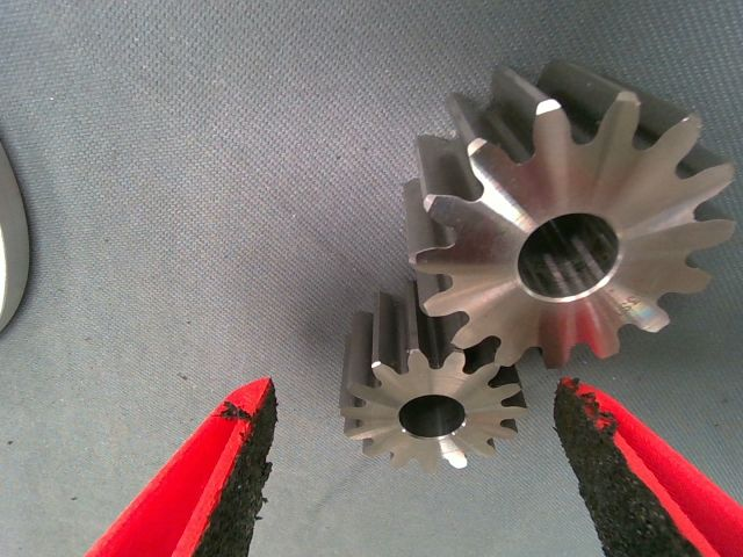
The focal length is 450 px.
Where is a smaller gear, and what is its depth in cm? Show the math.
Position in the image: (432, 409)
Endpoints: (349, 338), (492, 445)
Size in pixels = √((492 − 349)² + (445 − 338)²) = 179 px
Real size ≈ 4.1 cm
Depth = focal length × real size / size in pixels = 450 × 4.1 / 179 = 10.3 cm
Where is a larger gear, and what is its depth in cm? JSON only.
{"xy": [570, 261], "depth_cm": 7.4}
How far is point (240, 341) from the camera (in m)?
0.121
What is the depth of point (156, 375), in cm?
12.8
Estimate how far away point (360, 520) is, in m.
0.167
